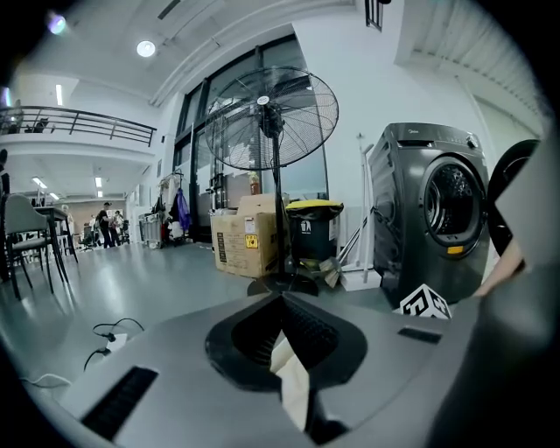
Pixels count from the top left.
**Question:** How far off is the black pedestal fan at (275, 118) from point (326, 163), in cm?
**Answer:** Around 75.4 cm.

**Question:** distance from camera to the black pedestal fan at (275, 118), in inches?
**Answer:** Somewhere near 24.3 in.

